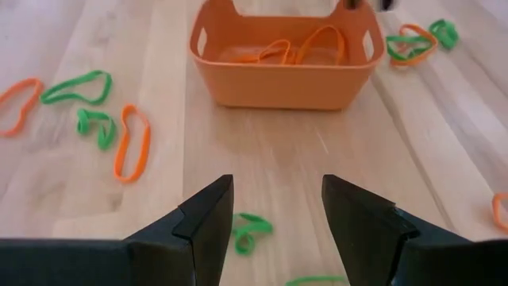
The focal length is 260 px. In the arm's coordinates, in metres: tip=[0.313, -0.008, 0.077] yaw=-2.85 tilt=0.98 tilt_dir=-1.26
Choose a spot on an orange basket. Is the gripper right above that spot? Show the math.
Orange basket: pixel (282, 59)
Going straight down, the gripper lands at: (273, 244)
Offset right in the image ≈ 0.015 m
Offset up in the image ≈ 0.178 m
Image right, in the arm's axes = (cos(yaw), sin(yaw)) = (cos(-2.85), sin(-2.85)) = (-0.958, -0.287)
Image up, in the arm's axes = (-sin(yaw), cos(yaw)) = (0.287, -0.958)
Move = offset right * image right + offset up * image up = 0.015 * (-0.958, -0.287) + 0.178 * (0.287, -0.958) = (0.037, -0.175) m
Goal = tip + move = (0.313, -0.008) + (0.037, -0.175) = (0.350, -0.183) m
Length of the move = sqrt(0.037^2 + (-0.175)^2) = 0.179 m
Lined up (within 0.02 m)? 0.179 >= 0.02, so no
